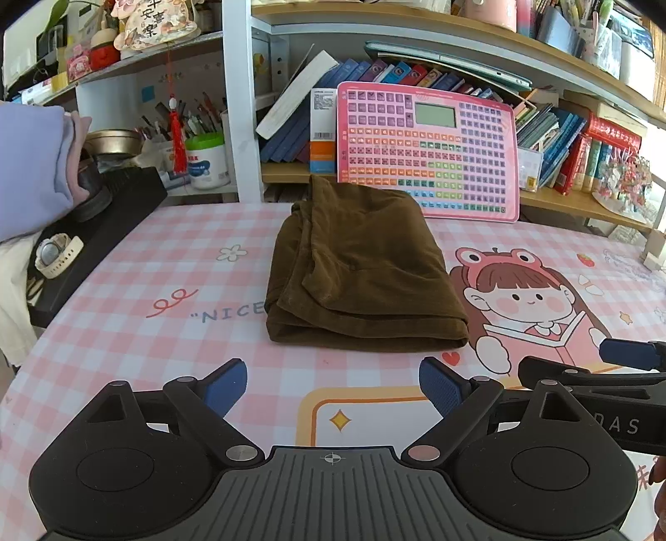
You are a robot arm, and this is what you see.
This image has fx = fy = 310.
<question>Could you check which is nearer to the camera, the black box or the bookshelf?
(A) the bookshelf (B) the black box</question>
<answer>B</answer>
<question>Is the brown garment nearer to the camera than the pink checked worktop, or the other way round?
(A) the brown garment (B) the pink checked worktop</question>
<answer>A</answer>
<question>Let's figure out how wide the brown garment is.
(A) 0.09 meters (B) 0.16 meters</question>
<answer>B</answer>
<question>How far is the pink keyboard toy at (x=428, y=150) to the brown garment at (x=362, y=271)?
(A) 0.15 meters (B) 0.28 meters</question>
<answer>B</answer>
